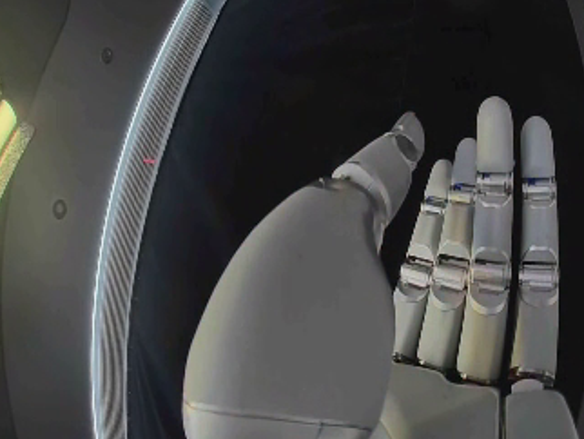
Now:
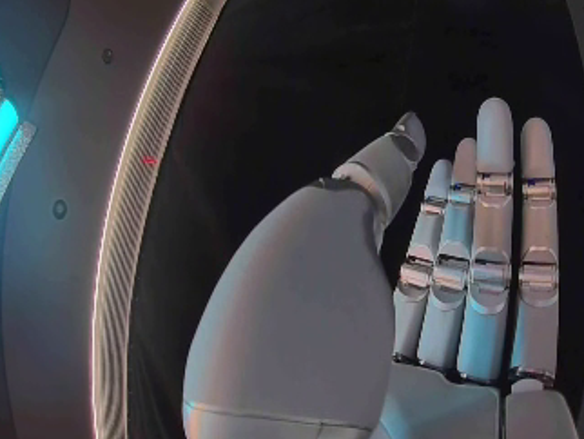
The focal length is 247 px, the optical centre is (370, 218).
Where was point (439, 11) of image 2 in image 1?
[439, 11]
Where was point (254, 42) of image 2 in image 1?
[254, 42]
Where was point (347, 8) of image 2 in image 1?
[346, 7]
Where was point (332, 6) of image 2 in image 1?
[332, 6]
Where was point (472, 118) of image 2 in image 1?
[472, 117]
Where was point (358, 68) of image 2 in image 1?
[357, 67]
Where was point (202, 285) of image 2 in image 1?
[201, 285]
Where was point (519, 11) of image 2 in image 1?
[519, 11]
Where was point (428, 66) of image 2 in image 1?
[428, 65]
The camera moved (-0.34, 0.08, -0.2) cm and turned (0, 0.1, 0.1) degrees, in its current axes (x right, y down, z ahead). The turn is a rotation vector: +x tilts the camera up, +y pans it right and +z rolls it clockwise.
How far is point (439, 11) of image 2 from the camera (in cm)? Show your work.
In image 1: (439, 11)
Lens distortion: too large to triangulate
Estimated depth ≈ 57.0 cm
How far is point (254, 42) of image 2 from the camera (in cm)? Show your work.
In image 1: (254, 42)
Lens distortion: too large to triangulate
Estimated depth ≈ 91.6 cm
